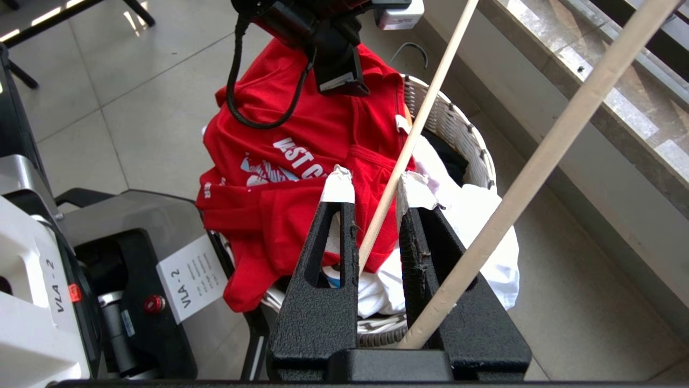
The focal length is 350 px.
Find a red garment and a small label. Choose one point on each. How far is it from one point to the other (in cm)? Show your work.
Red garment: pixel (261, 185), depth ≈ 41.3 cm
Small label: pixel (125, 313), depth ≈ 54.7 cm
Gap across the image ≈ 31.8 cm
Depth gap = 54.7 − 41.3 = 13.4 cm
Straight-line distance = √(gap across the image² + depth gap²) = √(31.8² + 13.4²) = 34.5 cm
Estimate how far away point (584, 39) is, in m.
0.541
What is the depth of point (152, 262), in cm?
56.1
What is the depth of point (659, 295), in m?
0.621
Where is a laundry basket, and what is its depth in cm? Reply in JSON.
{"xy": [460, 130], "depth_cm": 47.1}
